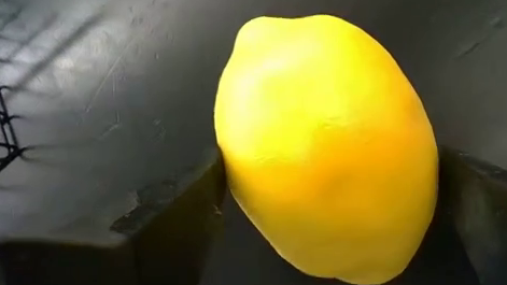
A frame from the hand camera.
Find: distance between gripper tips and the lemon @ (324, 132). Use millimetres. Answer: Measured from the fingertips, the lemon @ (324, 132) is 24 millimetres away.
